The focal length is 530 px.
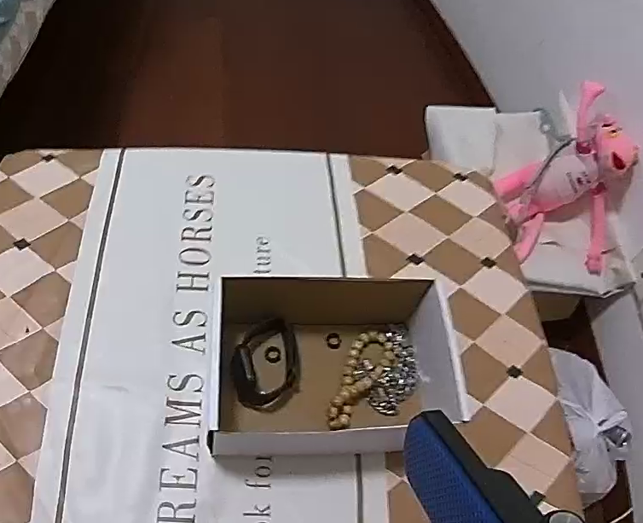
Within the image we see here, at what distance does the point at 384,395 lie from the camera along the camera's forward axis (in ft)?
1.369

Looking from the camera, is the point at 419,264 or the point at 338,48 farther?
the point at 338,48

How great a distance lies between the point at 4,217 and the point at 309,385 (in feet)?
1.110

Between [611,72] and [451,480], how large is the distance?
1.034 meters

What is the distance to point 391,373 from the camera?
1.399ft

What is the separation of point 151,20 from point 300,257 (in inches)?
52.84

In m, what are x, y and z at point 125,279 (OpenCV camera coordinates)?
(-0.172, 0.016, 0.439)

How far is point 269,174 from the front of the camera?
54.2cm

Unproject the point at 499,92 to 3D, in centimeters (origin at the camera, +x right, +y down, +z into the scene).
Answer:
(50.0, -44.4, 131.6)

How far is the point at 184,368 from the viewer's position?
1.324 ft

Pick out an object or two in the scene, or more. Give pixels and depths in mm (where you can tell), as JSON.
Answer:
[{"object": "box", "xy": [330, 442], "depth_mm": 349}, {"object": "wooden bead bracelet", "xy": [353, 376]}, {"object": "silver chain", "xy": [396, 376]}, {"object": "black watch band", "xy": [263, 365]}]

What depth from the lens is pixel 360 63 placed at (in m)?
1.495

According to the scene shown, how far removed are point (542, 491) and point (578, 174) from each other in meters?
0.651

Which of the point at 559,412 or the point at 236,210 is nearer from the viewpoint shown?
the point at 559,412

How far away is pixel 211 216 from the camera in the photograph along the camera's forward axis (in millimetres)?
497

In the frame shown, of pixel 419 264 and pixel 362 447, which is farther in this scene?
pixel 419 264

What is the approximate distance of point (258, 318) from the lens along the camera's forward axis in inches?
16.89

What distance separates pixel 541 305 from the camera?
914mm
